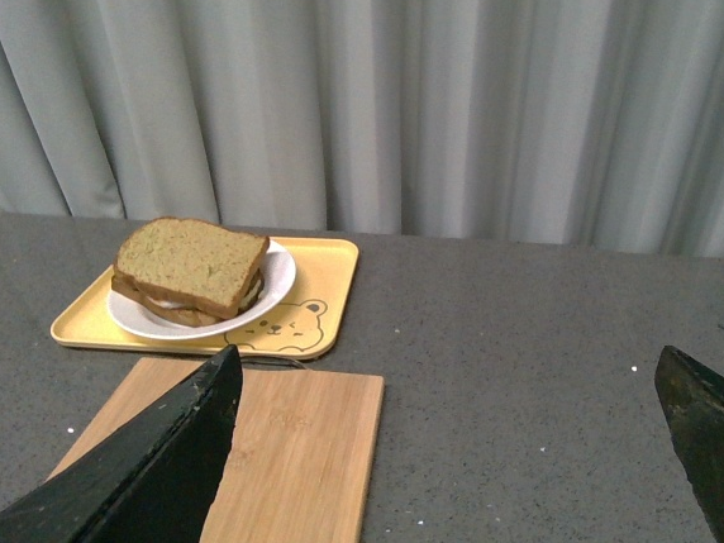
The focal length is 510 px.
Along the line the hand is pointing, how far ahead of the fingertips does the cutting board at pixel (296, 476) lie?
6.2 inches

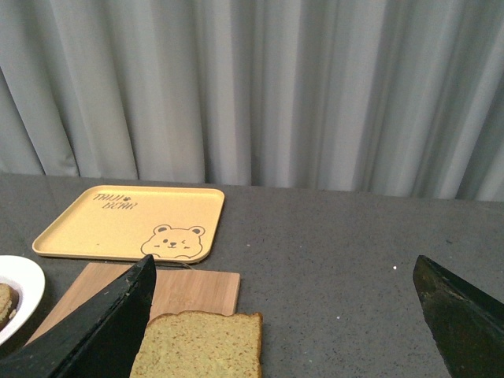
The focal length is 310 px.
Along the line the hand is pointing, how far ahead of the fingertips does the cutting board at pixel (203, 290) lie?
9.3 inches

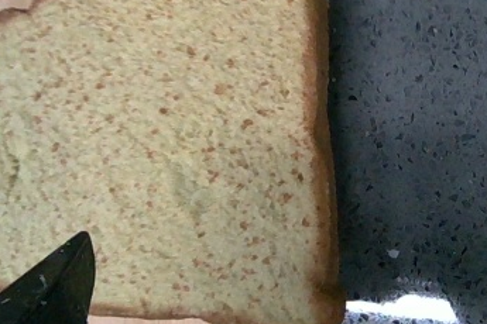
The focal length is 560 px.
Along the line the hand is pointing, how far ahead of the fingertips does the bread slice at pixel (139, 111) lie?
3.1 inches

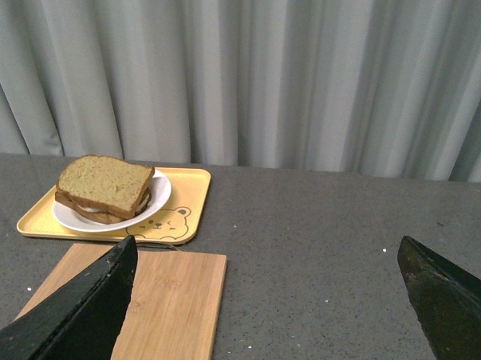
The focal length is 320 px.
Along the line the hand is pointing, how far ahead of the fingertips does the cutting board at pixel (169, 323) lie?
5.9 inches

